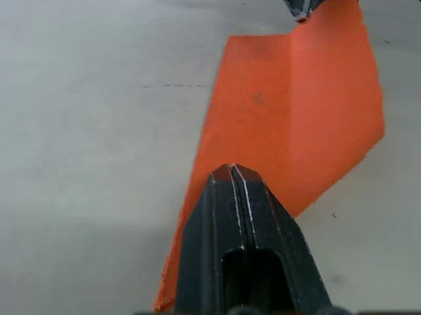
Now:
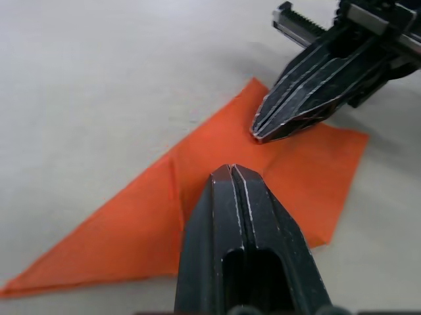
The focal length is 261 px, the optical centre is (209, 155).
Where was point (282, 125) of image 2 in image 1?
moved
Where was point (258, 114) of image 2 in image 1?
moved
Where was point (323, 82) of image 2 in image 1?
moved
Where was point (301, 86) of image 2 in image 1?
moved
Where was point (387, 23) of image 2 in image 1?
out of view
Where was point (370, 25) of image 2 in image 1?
out of view
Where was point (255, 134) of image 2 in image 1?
moved
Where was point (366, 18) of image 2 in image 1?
out of view
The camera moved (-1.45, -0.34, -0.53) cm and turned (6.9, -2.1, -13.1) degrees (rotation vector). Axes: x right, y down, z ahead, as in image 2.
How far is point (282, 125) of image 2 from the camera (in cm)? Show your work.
Same point in image 1: it moved, so can't triangulate
Depth ~ 11.9 cm
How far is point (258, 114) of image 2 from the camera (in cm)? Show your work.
Same point in image 1: it moved, so can't triangulate
Depth ~ 12.6 cm
